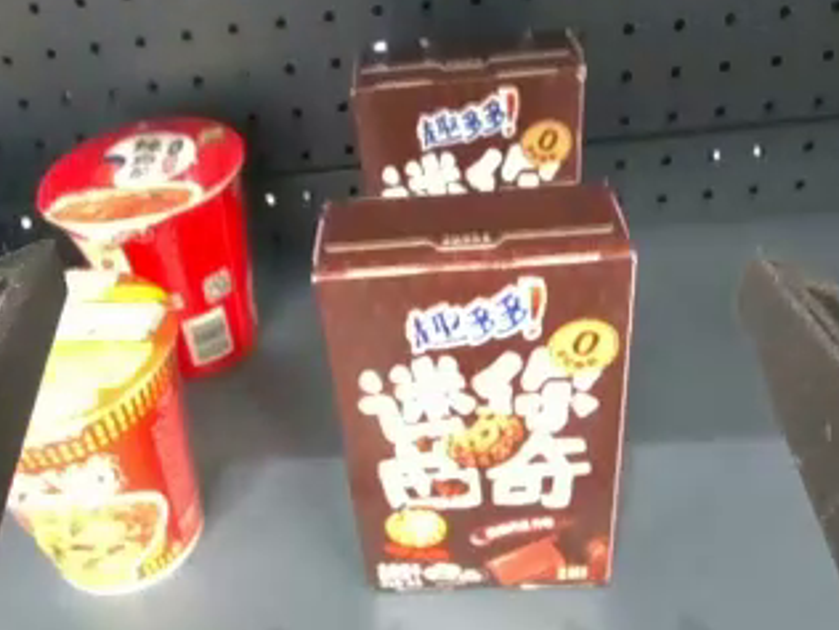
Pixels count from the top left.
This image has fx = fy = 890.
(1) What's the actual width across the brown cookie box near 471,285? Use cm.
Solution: 8.7 centimetres
